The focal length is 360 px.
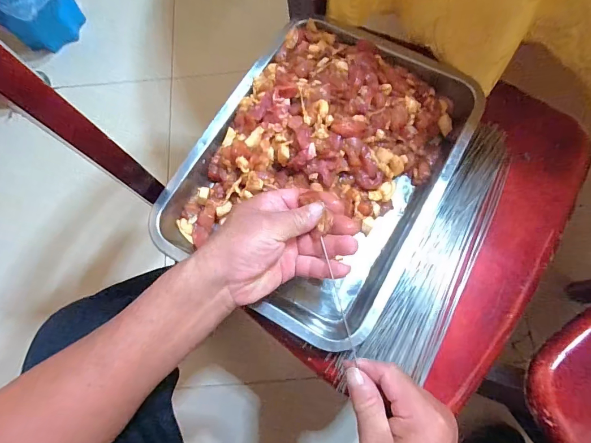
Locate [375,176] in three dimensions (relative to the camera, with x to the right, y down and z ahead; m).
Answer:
(0.089, -0.050, 0.394)

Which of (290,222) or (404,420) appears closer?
(404,420)

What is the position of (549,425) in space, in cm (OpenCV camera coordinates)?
(25.4, 20.4, 35.4)

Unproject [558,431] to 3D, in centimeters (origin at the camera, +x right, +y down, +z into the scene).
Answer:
(25.9, 20.7, 34.8)

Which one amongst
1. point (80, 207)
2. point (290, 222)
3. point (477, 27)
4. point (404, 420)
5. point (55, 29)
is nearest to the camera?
point (404, 420)

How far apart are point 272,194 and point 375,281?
142 millimetres

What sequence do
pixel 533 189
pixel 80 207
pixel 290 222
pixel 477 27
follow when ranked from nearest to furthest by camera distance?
pixel 290 222, pixel 477 27, pixel 533 189, pixel 80 207

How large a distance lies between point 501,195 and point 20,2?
1150mm

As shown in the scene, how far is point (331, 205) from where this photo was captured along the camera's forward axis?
315 millimetres

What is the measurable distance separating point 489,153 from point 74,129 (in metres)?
0.428

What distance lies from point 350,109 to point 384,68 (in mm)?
78

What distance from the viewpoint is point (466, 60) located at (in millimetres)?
406

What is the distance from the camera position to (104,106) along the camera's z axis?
0.841 meters

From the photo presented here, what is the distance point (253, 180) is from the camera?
386 millimetres

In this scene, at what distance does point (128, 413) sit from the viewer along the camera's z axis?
0.284m

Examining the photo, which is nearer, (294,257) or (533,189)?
(294,257)

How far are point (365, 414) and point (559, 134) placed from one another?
0.401 metres

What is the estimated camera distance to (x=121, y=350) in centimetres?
26.6

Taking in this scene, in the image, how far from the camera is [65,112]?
269mm

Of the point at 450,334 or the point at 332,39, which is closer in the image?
the point at 450,334

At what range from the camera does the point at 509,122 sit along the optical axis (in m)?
0.436

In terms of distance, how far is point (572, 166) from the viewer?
42.1cm

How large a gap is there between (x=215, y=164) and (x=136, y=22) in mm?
1190
